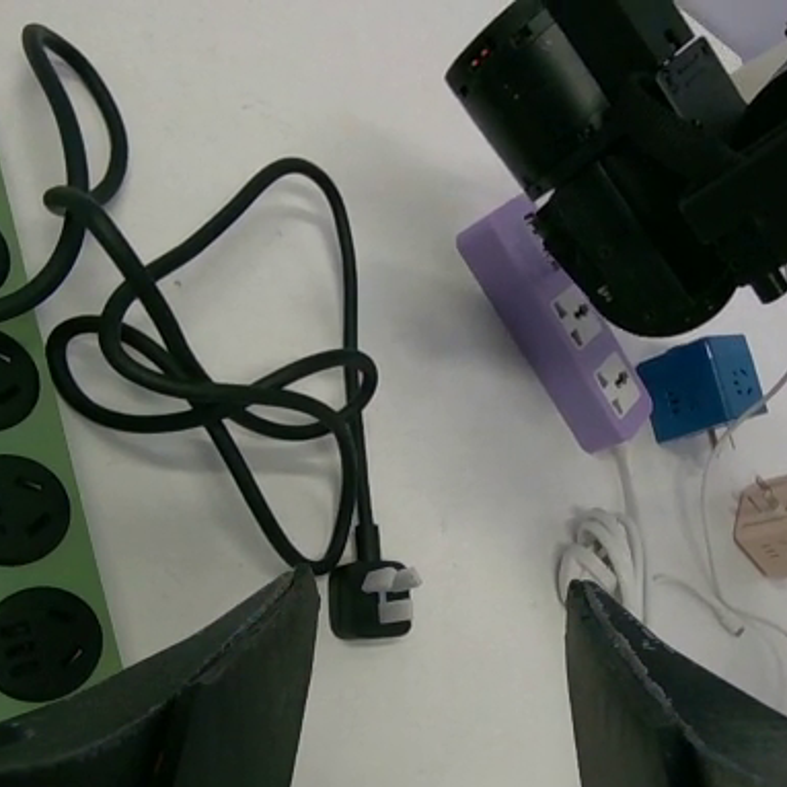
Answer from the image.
Should a stitched panorama frame go on the right or left edge to reveal more space on the purple power strip at <564, 338>'s side of the gripper? right
Could a small leftward step, from the camera's view, help line the gripper up with the green power strip at <19, 611>? yes
Would telling the robot to swing its gripper leftward in the camera frame send it away from it or toward it, with respect to the purple power strip at <564, 338>? away from it
Imagine looking back at the camera from the far side of the scene. Would the black plug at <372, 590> be on your right or left compared to the green power strip at <19, 611>? left
If a waterline drawn on the image rose steadily from its bottom edge, which of the black plug or the purple power strip at <564, 338> would it reach last? the purple power strip
